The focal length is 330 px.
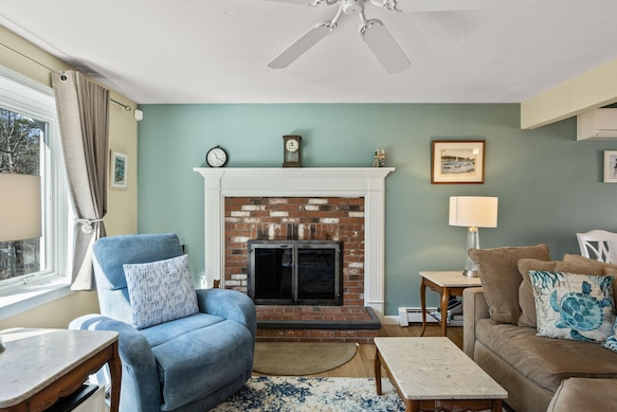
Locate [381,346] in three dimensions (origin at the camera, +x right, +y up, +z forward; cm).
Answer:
(44, -84, 199)

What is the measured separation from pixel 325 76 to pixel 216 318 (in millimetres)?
2020

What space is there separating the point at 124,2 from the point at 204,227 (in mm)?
2167

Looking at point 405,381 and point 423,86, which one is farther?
point 423,86

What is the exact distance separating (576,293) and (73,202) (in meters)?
3.39

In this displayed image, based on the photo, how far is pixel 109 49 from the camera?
2.24 metres

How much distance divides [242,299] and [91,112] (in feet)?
6.02

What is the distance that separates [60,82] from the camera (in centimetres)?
233

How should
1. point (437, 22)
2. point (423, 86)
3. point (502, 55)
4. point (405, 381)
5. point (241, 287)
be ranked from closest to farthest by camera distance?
point (405, 381) → point (437, 22) → point (502, 55) → point (423, 86) → point (241, 287)

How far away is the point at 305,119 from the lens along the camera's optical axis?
11.2ft

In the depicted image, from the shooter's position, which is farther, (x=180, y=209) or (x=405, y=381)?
(x=180, y=209)

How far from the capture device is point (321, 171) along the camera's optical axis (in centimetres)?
335

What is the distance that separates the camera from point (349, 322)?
3016 mm

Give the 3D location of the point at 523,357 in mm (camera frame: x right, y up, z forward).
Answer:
(1183, -834, 1828)

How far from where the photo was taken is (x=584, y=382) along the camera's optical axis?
4.58ft

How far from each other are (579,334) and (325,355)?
1696mm

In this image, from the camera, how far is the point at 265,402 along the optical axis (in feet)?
6.79

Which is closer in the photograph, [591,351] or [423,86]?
[591,351]

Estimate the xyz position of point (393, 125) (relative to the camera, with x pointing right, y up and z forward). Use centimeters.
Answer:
(87, 83, 342)

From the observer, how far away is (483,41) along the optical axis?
6.96ft

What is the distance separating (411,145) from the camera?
3429 mm

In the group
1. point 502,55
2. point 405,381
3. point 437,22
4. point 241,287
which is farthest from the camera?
point 241,287

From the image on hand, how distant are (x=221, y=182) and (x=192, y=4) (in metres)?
1.88
